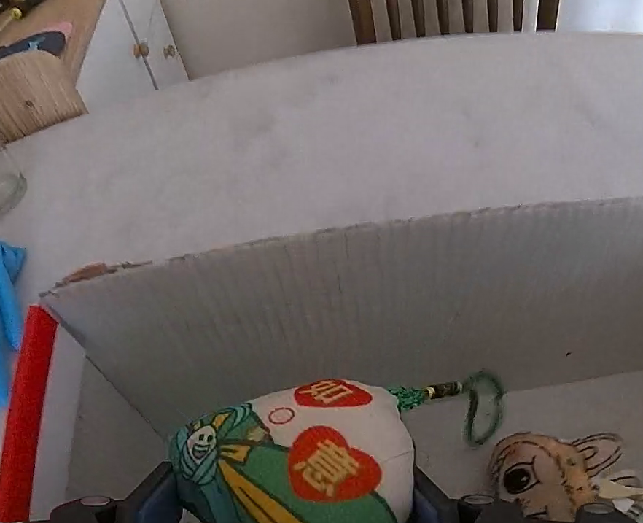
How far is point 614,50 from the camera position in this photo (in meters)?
0.388

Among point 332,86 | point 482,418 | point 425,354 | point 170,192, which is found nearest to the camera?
point 425,354

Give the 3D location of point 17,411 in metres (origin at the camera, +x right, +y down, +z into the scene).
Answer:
(-0.085, 0.040, 0.132)

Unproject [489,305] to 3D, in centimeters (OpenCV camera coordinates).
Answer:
(5.6, 1.3, 17.7)

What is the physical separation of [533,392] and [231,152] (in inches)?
9.37

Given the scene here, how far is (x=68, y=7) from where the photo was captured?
0.551m

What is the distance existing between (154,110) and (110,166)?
64 mm

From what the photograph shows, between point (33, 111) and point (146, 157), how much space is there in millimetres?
151

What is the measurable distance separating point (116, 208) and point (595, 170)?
0.305 metres

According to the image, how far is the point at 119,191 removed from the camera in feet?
1.141

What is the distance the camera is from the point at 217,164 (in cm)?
34.7

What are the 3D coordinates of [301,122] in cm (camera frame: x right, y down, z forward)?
(-1.3, -9.4, 36.2)

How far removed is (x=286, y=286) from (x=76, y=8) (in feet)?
1.842

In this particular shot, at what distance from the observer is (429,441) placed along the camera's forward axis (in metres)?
0.215

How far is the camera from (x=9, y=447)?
0.124m

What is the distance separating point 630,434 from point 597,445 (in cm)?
4.3

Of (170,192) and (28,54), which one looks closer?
(170,192)

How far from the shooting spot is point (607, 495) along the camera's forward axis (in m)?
0.161

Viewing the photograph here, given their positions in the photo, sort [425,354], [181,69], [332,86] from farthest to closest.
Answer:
[181,69], [332,86], [425,354]

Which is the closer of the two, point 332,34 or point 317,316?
point 317,316

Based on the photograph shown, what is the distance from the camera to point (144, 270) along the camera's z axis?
6.03 inches

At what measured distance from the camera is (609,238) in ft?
0.506

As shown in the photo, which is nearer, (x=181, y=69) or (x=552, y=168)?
(x=552, y=168)
